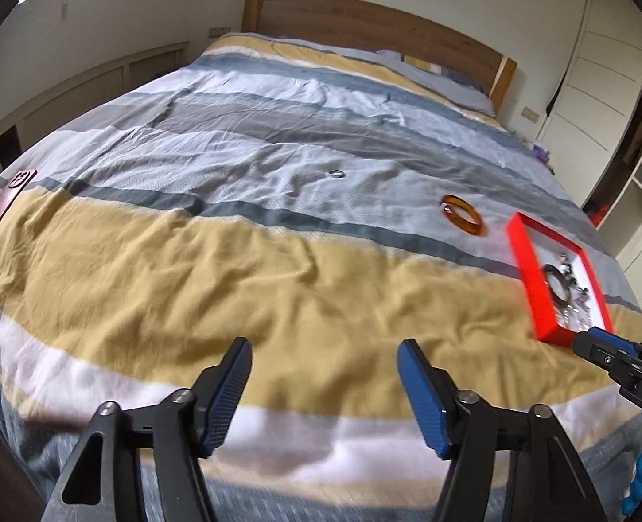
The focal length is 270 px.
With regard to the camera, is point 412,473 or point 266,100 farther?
point 266,100

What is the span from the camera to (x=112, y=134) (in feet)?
1.155

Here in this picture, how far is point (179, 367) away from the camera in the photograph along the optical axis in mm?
165

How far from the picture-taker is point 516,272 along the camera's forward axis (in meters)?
0.308

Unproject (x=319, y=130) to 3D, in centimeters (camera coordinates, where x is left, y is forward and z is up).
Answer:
(0.3, 46.1, 23.8)

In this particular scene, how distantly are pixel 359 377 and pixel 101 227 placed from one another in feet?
0.970

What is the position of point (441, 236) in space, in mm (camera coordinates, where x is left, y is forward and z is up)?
(-149, 314, 31)

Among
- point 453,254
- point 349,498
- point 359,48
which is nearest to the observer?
point 349,498

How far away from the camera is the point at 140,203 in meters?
0.257

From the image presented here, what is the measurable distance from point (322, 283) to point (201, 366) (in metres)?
0.121

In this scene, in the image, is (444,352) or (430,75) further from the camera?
(430,75)

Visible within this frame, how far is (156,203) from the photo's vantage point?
26.2 centimetres

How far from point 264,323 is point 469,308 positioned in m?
0.197

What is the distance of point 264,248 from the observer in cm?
24.9

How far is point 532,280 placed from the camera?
28.0 centimetres

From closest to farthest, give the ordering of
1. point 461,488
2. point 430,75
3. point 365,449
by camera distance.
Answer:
point 461,488 < point 365,449 < point 430,75

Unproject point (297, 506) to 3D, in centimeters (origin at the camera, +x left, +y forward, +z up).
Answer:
(1.4, 10.8, -13.8)

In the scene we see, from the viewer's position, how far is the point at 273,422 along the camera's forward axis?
0.153 meters

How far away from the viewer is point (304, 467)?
14.1 cm

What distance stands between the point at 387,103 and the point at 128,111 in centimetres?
75.5

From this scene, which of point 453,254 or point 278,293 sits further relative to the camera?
point 453,254

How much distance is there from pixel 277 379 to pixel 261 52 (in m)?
1.439

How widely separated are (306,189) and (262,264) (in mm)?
130
